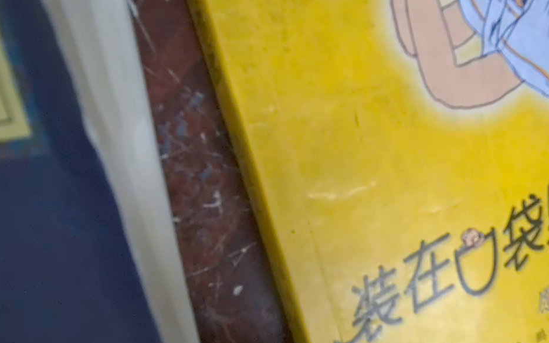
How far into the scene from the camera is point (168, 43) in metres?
0.092

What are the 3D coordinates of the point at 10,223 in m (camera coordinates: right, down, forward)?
(-0.045, 0.009, 0.076)

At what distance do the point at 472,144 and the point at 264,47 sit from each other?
0.181ft

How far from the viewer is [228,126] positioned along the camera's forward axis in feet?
0.302

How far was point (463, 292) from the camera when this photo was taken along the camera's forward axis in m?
0.095

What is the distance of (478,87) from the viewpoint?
0.095 m

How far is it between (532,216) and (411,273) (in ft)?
0.130

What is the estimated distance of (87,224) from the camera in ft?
0.261

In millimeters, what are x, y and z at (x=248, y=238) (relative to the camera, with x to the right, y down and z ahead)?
(-5, 15, 96)

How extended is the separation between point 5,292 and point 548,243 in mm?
127

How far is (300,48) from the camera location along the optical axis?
0.285ft

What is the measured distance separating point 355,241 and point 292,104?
0.106 ft

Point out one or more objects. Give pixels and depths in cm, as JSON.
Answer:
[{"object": "yellow book", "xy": [387, 171], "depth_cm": 9.1}]

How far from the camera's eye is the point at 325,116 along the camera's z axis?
0.088 m

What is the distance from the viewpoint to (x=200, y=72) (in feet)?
0.306
